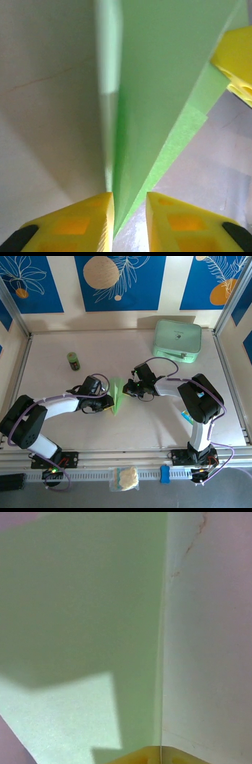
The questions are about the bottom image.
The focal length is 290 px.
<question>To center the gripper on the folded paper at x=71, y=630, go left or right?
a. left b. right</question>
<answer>a</answer>
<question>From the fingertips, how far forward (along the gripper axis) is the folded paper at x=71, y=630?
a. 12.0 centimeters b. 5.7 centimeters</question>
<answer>b</answer>
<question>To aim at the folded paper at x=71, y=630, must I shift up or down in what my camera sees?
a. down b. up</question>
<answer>b</answer>
